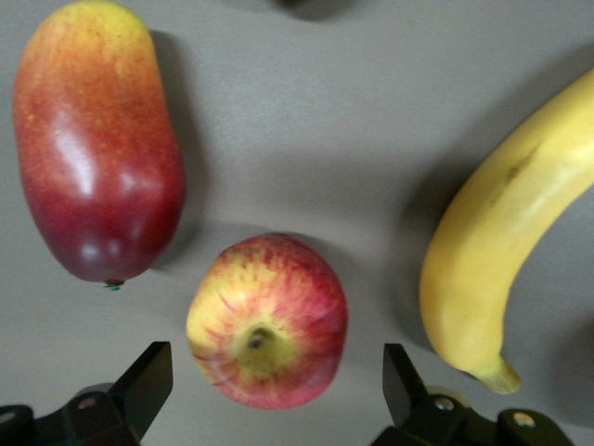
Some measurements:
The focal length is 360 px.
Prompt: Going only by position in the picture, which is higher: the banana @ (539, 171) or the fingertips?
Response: the banana @ (539, 171)

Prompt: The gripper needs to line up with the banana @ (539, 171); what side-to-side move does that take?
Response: 11.0 centimeters to the right

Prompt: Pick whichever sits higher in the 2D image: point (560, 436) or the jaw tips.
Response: the jaw tips

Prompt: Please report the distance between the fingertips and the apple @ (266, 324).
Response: 3.2 centimeters

